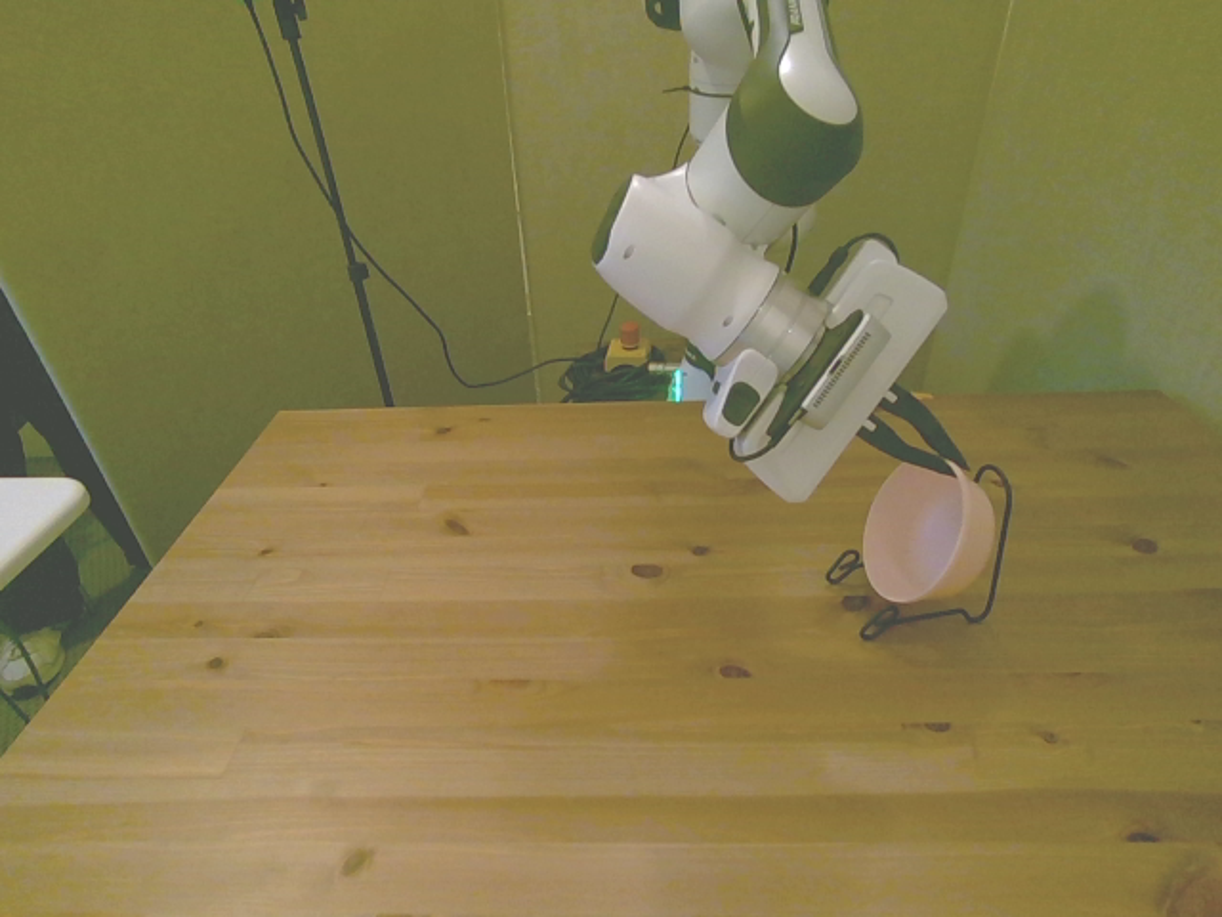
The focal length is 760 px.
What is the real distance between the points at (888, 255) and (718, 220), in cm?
13.2
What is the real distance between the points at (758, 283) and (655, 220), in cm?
8.7
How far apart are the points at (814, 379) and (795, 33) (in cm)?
24.6
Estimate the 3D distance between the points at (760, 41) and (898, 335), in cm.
23.7
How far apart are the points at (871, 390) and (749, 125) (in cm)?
21.4
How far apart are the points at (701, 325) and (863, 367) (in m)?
0.130
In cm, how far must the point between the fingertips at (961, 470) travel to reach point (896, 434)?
6.7
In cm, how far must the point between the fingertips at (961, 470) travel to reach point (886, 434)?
7.4
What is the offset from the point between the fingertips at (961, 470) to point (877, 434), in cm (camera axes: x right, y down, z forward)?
-7.4, -2.9, -1.7
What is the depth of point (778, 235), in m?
0.581
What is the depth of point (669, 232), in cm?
53.4
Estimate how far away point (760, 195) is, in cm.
53.6
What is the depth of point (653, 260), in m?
0.536
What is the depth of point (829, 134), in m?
0.499
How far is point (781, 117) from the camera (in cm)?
49.6
